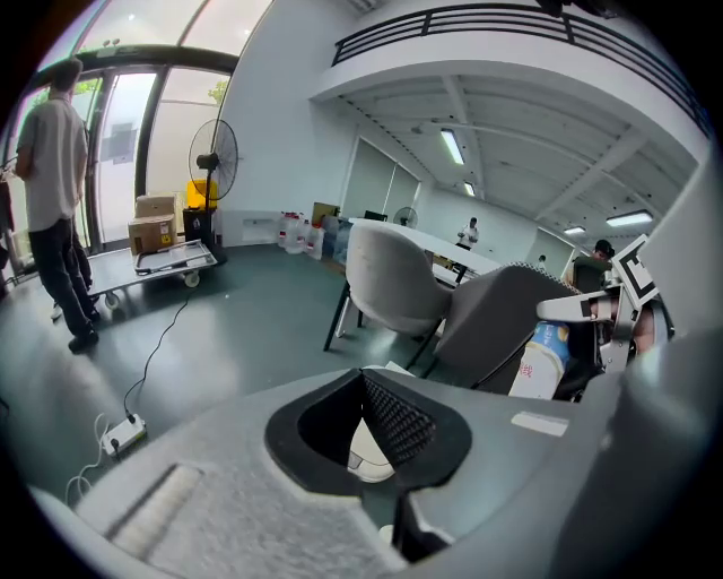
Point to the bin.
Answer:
(364, 450)

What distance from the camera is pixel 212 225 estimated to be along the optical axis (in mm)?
1683

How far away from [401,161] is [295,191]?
332.4 centimetres

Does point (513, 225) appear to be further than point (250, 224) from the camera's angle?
Yes

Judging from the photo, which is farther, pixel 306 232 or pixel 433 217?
pixel 433 217

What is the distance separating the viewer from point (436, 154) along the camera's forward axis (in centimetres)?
341.4

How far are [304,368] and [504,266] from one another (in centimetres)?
94.4

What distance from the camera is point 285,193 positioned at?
94.02 inches

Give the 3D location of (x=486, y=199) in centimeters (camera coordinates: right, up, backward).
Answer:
(439.3, 303.5, -477.4)

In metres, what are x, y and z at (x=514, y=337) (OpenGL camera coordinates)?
(0.390, -0.129, -0.335)

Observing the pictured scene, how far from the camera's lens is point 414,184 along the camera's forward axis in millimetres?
5301

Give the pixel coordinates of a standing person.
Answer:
(52, 202)

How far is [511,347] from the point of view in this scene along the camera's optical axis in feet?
1.141

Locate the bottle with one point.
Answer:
(541, 359)

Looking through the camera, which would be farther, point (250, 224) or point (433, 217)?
point (433, 217)

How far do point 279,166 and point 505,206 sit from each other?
656.5cm

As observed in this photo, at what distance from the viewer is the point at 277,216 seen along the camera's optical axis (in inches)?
91.75

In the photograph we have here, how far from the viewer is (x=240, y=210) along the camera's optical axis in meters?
1.928

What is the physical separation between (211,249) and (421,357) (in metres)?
2.527

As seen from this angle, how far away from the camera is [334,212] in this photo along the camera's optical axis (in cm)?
327.4
